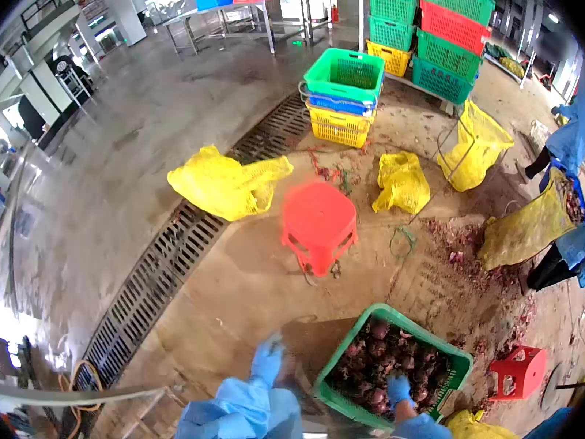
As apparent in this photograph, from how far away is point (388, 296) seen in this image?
96.0cm

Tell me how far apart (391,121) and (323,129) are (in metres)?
0.569

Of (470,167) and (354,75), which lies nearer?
(470,167)

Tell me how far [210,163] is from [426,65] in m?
1.697

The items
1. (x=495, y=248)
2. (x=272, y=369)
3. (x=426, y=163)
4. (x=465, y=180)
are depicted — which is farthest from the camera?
(x=426, y=163)

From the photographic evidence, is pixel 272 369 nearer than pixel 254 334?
Yes

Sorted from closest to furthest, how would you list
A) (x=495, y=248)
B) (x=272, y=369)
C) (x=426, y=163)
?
1. (x=272, y=369)
2. (x=495, y=248)
3. (x=426, y=163)

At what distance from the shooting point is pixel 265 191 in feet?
3.717

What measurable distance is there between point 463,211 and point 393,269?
609 millimetres

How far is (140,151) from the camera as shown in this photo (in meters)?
1.555

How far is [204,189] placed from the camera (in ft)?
3.509

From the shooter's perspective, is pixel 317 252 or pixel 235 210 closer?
pixel 317 252

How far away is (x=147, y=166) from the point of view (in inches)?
59.28

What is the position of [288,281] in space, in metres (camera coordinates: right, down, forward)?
(-0.018, 0.300, 1.055)

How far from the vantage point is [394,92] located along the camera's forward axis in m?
1.610

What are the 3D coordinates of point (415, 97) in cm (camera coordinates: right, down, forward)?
(110.4, -107.7, 156.4)

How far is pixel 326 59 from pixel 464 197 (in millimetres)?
1284

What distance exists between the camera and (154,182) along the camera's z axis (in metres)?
1.424

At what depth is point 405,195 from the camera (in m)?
1.069

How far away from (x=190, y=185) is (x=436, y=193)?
139.5 centimetres

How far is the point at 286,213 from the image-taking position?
0.937 m

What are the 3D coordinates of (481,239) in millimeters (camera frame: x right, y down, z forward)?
(1083, 111, 939)

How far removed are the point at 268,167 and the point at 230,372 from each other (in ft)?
3.358
